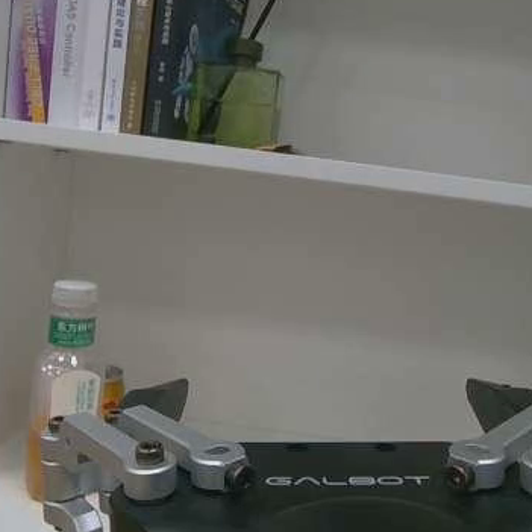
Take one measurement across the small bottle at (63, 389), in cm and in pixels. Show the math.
Real size: about 6.0 cm
Edges: (32, 387), (98, 393)
Size in pixels = sqrt((98 - 32)^2 + (393 - 387)^2) = 66 px
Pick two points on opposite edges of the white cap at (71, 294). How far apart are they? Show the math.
Real size: about 3.7 cm
Edges: (53, 294), (96, 294)
Size in pixels = 96 - 53 = 43 px
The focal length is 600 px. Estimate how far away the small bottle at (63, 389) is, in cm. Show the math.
Depth = focal length * real size / size in pixels = 600 * 6.0 / 66 = 54.5 cm
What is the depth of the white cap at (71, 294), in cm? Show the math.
Depth = focal length * real size / size in pixels = 600 * 3.7 / 43 = 51.6 cm
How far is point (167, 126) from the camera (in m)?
0.57
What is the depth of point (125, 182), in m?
0.76
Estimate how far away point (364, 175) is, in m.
0.51
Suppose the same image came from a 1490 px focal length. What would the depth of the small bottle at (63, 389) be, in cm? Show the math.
Depth = focal length * real size / size in pixels = 1490 * 6.0 / 66 = 135.5 cm
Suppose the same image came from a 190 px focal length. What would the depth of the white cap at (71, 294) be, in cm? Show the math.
Depth = focal length * real size / size in pixels = 190 * 3.7 / 43 = 16.3 cm
